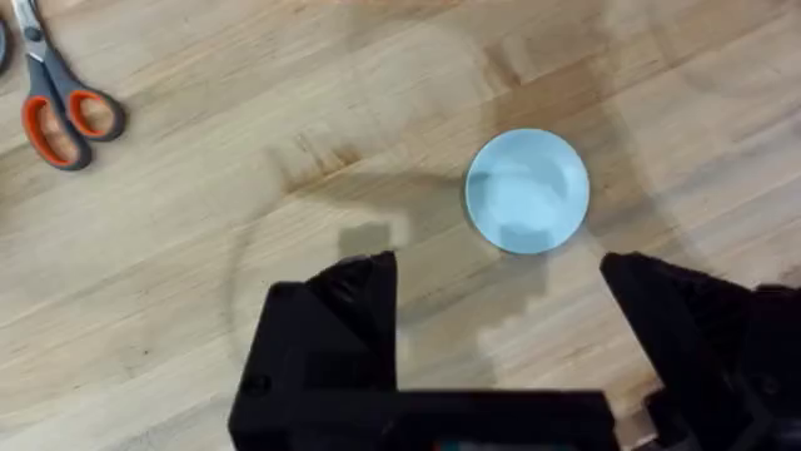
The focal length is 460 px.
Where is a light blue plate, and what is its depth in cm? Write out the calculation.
Pixel: (528, 192)
Edges: (482, 236), (571, 146)
Apparent size = √((571 − 482)² + (236 − 146)²) = 127 px
Real size ≈ 11.7 cm
Depth = focal length × real size ÷ apparent size = 460 × 11.7 ÷ 127 = 42.4 cm
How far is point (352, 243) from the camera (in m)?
0.42
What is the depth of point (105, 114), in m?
0.41
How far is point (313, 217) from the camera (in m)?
0.42
